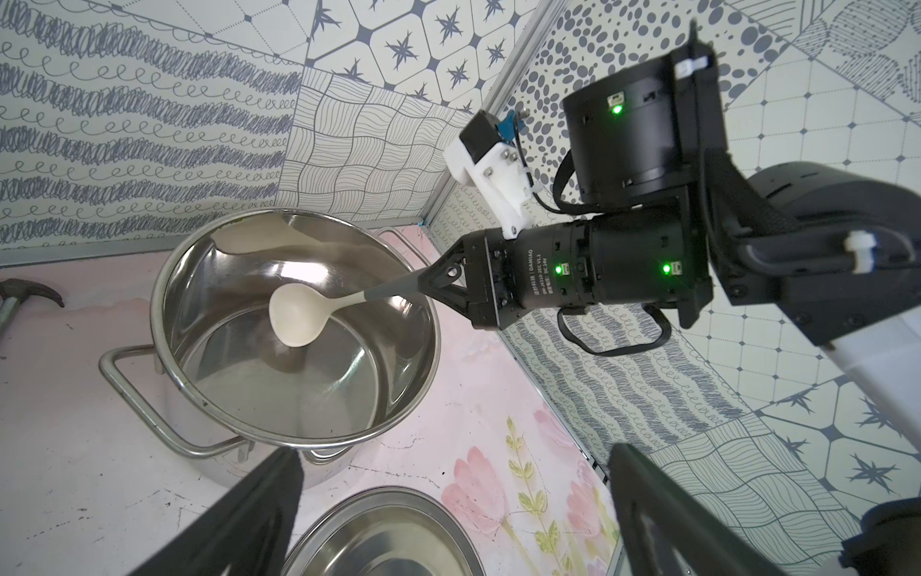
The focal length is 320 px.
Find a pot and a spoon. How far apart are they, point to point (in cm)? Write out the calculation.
Pot: pixel (321, 397), depth ≈ 43.5 cm
Spoon: pixel (302, 308), depth ≈ 42.4 cm
Gap across the image ≈ 11.4 cm
Depth gap = 43.5 − 42.4 = 1.1 cm
Straight-line distance = √(gap across the image² + depth gap²) = √(11.4² + 1.1²) = 11.5 cm
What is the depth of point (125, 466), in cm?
30.4
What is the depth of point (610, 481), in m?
0.098
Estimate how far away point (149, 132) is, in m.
0.370
